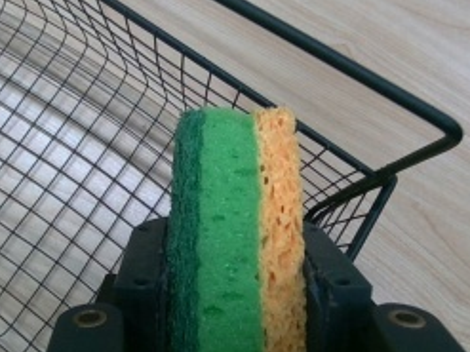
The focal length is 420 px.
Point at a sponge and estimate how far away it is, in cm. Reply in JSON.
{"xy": [236, 314], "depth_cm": 7.5}
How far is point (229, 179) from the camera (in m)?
0.082
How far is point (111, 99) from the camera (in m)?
0.221
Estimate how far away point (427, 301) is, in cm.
21.4
